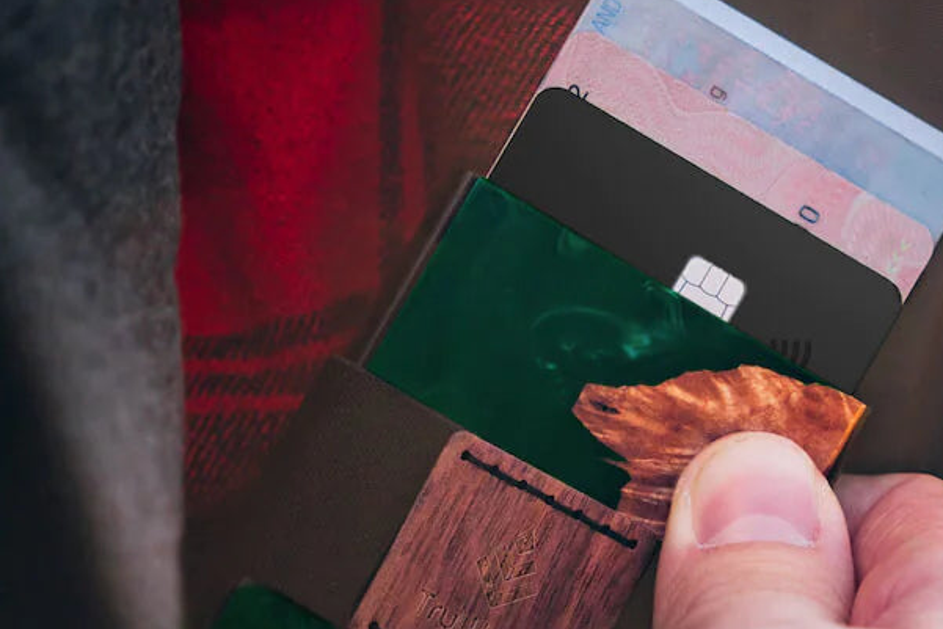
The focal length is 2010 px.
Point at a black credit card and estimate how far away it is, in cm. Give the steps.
Position in the image: (699, 237)
Edge pixels: (517, 129), (882, 342)
Span in the image = sqrt((882 - 517)^2 + (342 - 129)^2) = 423 px
Physical span: about 5.4 cm
Depth = focal length * physical span / span in the image = 2010 * 5.4 / 423 = 25.7 cm
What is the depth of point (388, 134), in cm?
26.8
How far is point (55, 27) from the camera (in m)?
0.21
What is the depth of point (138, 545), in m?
0.23
